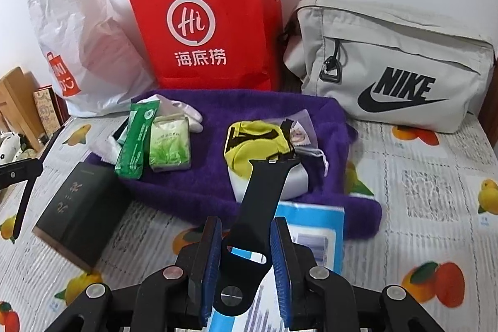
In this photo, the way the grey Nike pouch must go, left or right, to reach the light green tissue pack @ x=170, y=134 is left.
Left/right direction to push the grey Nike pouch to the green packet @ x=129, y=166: left.
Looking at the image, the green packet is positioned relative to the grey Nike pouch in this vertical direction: down.
